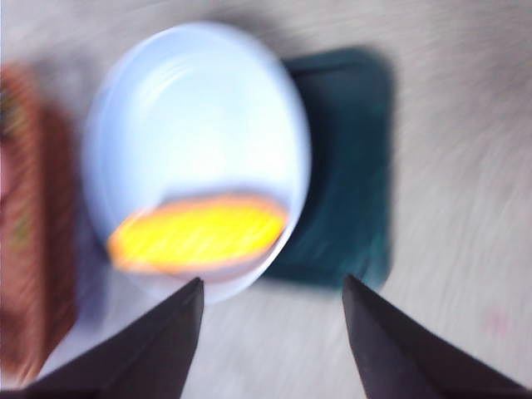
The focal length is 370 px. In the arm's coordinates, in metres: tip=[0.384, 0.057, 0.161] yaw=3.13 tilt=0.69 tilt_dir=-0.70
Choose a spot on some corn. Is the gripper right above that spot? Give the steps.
Corn: pixel (199, 232)
Spot straight below the gripper: (384, 256)
Offset right in the picture ≈ -0.107 m
Offset up in the picture ≈ 0.011 m
Picture right, in the arm's axes = (cos(yaw), sin(yaw)) = (cos(3.13), sin(3.13)) = (-1.000, 0.012)
Picture up, in the arm's axes = (-sin(yaw), cos(yaw)) = (-0.012, -1.000)
Move = offset right · picture right + offset up · picture up = -0.107 · (-1.000, 0.012) + 0.011 · (-0.012, -1.000) = (0.107, -0.012) m
New position = tip + move = (0.384, 0.057) + (0.107, -0.012) = (0.491, 0.045) m
Distance to move = √(0.107² + (-0.012)²) = 0.108 m
Lined up (within 0.02 m)? 0.108 ≥ 0.02, so no
